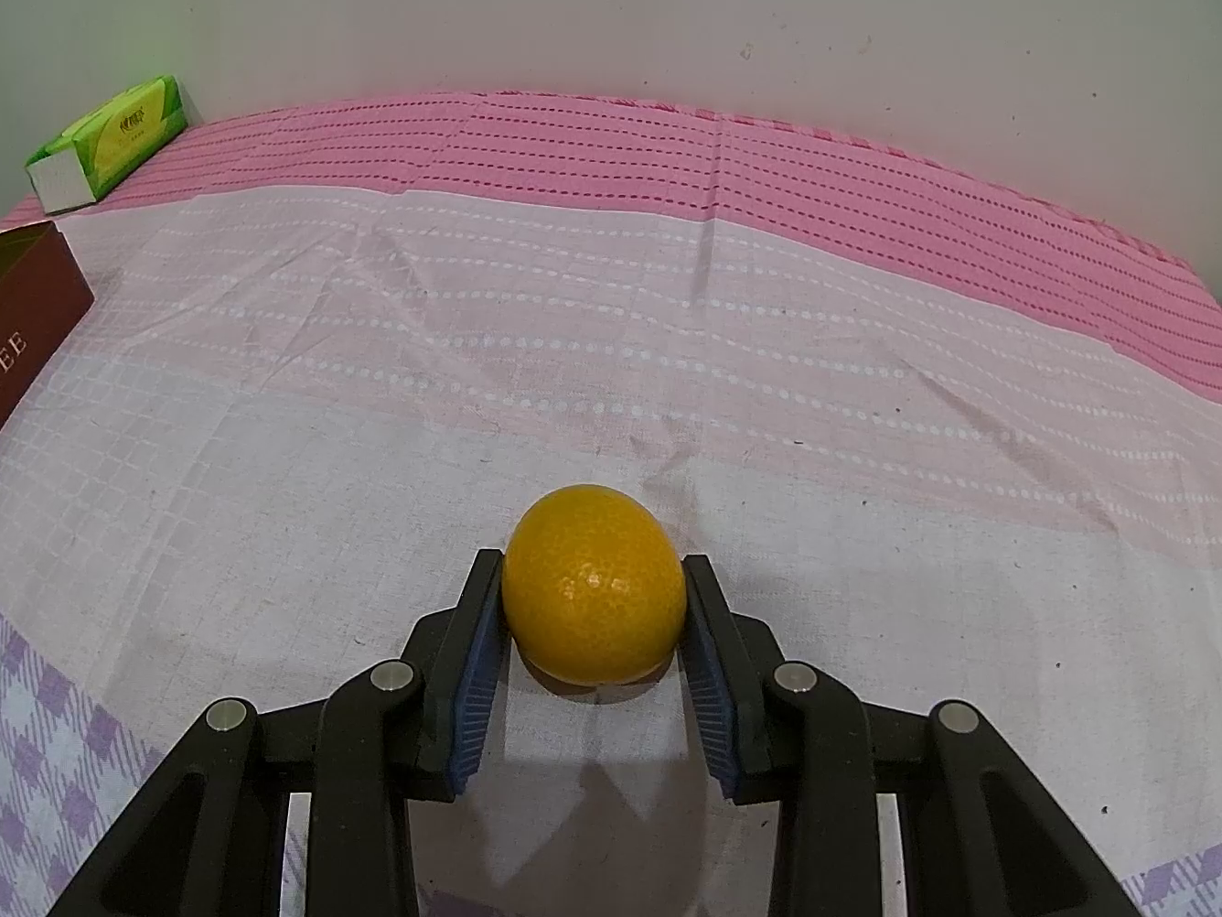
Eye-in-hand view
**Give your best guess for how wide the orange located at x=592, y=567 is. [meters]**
Approximately 0.034 meters.

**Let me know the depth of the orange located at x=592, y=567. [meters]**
Approximately 0.097 meters.

